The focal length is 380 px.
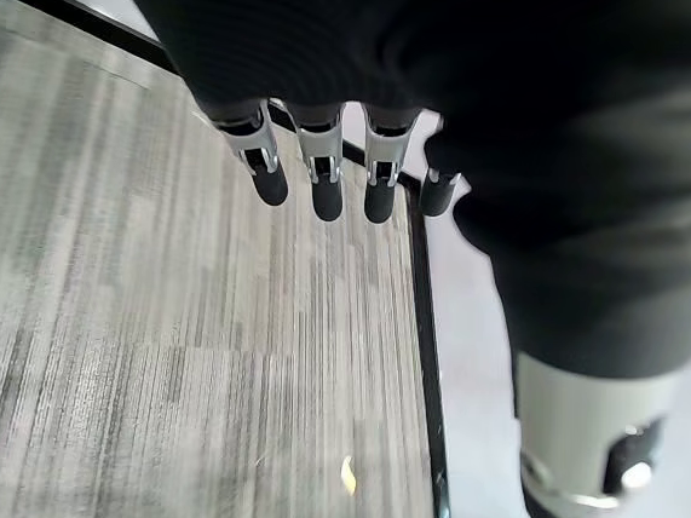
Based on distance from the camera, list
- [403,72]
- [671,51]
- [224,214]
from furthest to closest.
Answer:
[224,214] > [403,72] > [671,51]

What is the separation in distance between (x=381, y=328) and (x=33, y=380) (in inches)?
24.54

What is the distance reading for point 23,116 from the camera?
561mm

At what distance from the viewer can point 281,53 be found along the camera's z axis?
75 millimetres

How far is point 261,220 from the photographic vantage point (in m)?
0.763

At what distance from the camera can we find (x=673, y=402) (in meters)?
0.547

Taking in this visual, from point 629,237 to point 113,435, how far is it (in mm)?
628

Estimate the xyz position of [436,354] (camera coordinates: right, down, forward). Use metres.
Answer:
(0.222, 0.233, 0.903)

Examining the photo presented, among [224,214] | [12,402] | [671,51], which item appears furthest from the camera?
[224,214]

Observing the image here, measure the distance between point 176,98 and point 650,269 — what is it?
0.809 m

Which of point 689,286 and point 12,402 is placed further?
point 12,402

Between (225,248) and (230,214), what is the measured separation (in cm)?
7.0

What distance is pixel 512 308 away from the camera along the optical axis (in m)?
0.079

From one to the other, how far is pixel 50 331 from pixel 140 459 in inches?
8.26

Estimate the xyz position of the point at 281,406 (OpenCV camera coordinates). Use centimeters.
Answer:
(-11.5, 26.6, 67.6)

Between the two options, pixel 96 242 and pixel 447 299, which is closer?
pixel 96 242

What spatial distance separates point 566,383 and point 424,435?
90.0 centimetres

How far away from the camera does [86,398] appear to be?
509 millimetres

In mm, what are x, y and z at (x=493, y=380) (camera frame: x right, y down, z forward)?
(313, 259, 777)

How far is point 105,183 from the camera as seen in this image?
23.72 inches

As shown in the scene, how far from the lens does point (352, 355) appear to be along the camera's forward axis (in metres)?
0.810

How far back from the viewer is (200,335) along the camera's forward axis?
24.50 inches
